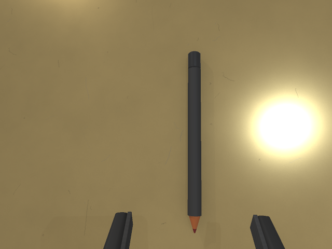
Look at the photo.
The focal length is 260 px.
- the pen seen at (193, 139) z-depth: 20.7 centimetres
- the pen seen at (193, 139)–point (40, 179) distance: 14.7 centimetres
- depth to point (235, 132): 21.3 centimetres
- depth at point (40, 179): 23.7 centimetres
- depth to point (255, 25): 22.6 centimetres
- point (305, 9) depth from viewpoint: 22.1 centimetres
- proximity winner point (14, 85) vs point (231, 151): point (231, 151)
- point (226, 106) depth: 21.8 centimetres
